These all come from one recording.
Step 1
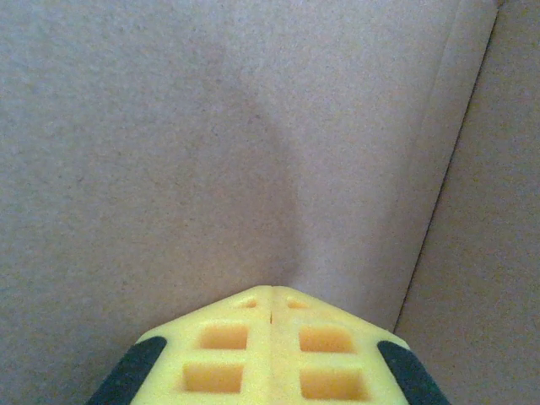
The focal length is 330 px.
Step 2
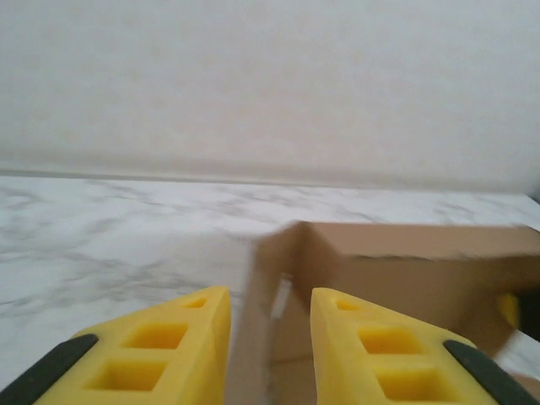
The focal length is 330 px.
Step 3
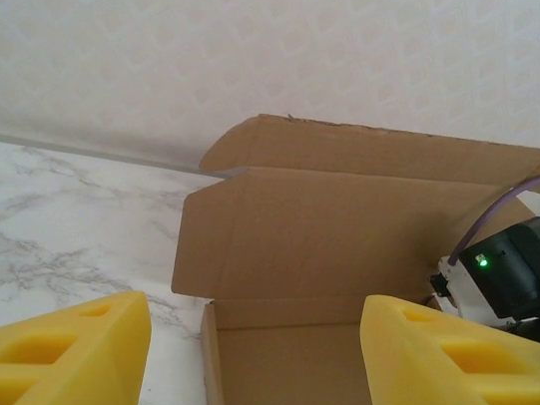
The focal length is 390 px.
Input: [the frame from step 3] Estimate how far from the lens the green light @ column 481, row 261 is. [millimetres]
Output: 321
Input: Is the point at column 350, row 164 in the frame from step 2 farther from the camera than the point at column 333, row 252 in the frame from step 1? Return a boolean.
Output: true
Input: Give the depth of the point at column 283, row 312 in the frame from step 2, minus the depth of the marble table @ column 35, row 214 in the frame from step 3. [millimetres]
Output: -207
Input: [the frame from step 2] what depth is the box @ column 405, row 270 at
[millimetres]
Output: 248
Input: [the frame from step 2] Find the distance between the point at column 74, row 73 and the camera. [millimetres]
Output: 445
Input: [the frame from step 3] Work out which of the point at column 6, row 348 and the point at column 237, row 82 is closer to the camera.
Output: point at column 6, row 348
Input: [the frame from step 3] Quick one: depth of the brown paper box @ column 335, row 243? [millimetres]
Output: 369
